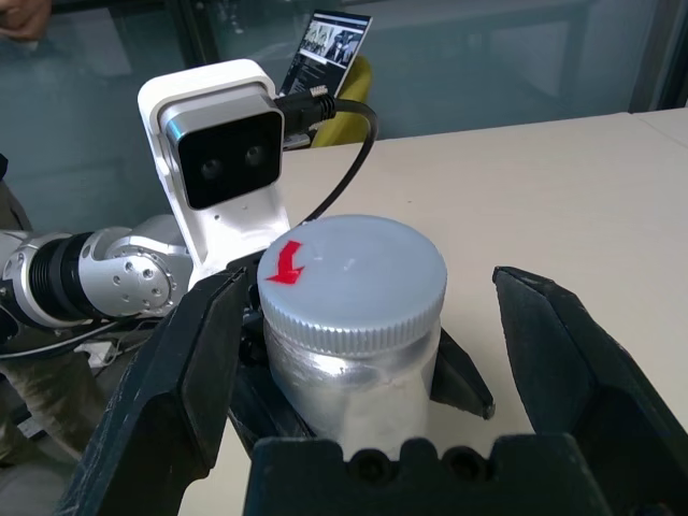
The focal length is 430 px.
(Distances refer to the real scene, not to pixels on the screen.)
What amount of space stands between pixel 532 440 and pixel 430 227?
416 mm

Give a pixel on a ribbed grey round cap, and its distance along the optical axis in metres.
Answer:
[355,273], 0.122 metres

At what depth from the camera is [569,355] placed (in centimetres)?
8.5

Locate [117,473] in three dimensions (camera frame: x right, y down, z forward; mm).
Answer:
(-32, 32, 62)

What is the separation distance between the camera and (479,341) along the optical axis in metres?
0.318

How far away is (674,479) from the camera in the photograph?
0.206ft

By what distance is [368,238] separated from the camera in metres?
0.135

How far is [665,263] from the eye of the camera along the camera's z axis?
357mm

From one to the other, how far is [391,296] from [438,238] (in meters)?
0.343

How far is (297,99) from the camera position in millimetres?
184

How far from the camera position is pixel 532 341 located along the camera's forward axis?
101 millimetres

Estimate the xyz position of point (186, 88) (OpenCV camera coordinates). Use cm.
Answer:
(-5.8, -6.5, 16.2)

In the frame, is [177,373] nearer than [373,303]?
Yes

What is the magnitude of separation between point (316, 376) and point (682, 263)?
0.381 m

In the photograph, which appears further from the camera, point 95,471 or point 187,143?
point 187,143

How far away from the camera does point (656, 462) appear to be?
6.6 centimetres

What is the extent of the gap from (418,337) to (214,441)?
0.056 m

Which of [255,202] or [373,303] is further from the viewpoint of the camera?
[255,202]
